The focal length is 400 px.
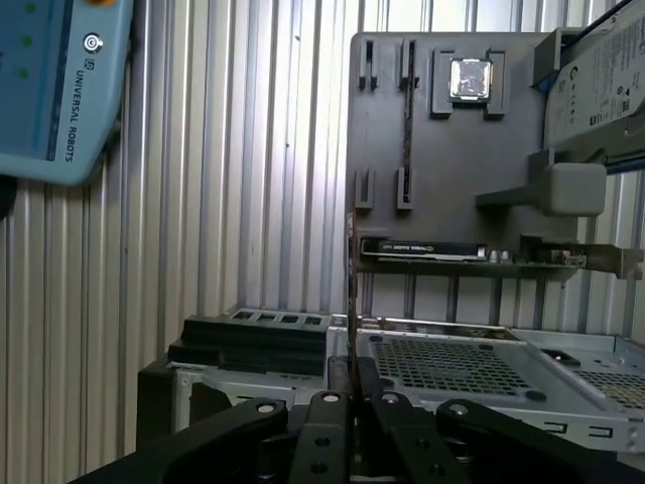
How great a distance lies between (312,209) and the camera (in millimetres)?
370

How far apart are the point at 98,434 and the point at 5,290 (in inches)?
6.81

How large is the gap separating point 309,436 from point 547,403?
0.556 ft

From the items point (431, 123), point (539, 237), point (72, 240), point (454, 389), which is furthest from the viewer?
point (72, 240)

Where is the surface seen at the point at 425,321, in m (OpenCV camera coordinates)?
(0.093, 0.068, 0.362)

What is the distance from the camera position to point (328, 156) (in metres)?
0.366

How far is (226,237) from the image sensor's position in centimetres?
37.7

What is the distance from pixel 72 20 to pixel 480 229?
39.7 centimetres

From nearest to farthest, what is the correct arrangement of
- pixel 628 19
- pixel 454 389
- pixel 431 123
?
pixel 454 389 < pixel 628 19 < pixel 431 123

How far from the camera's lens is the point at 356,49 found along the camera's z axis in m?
0.354

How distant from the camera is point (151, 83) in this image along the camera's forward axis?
1.228 feet

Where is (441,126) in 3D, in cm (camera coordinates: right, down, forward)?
(10.5, -10.6, 35.1)

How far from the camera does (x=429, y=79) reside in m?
0.347

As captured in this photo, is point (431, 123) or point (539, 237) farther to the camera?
point (431, 123)

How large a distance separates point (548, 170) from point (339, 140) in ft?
0.618

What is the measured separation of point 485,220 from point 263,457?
306 millimetres

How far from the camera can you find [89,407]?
399mm

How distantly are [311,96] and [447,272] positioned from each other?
0.669 feet

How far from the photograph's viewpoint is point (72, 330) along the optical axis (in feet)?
1.296

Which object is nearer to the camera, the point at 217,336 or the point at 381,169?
the point at 217,336

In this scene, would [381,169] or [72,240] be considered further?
[72,240]

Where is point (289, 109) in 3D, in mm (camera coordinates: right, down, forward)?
(-31, -126, 367)

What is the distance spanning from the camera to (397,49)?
350 millimetres
